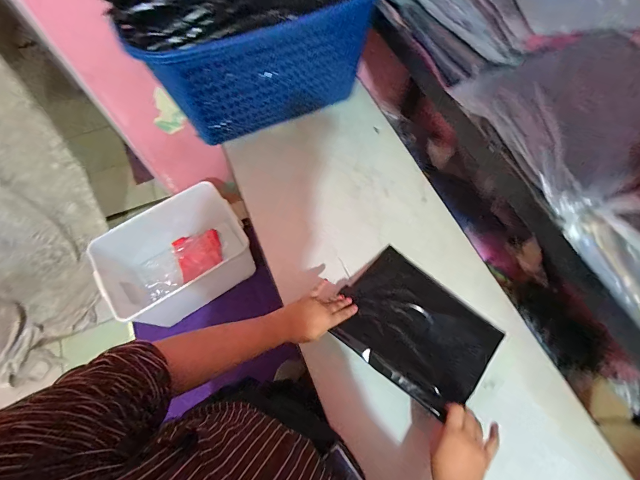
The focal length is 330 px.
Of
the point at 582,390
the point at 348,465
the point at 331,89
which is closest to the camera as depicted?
the point at 348,465

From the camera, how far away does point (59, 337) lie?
134.7 cm

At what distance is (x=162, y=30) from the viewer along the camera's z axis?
0.637 metres

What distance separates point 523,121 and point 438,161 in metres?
0.879

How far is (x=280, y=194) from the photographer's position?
1046 millimetres

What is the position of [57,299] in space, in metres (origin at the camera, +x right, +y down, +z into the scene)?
(-1.122, 0.255, 1.396)

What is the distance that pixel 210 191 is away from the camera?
4.490 feet

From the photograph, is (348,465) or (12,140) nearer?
(348,465)

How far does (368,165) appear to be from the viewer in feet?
2.888

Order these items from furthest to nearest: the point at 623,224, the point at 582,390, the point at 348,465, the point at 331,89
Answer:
the point at 582,390, the point at 331,89, the point at 623,224, the point at 348,465

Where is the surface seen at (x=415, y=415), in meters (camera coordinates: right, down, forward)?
(0.186, 0.340, 0.634)

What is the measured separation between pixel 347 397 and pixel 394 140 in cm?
64.1

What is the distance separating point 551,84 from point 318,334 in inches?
22.71

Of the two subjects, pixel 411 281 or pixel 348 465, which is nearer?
pixel 348 465

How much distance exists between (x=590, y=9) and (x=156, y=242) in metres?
1.431

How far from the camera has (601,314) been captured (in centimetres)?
96.7

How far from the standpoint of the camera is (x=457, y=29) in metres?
0.625

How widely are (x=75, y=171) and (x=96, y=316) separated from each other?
0.626 metres

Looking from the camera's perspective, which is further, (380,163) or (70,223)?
(70,223)

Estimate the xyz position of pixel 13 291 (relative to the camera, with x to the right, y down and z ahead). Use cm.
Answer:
(-120.7, 20.0, 128.5)

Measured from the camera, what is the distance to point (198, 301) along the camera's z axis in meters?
1.335

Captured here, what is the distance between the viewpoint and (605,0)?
22.33 inches

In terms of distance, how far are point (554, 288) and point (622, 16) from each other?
2.500ft
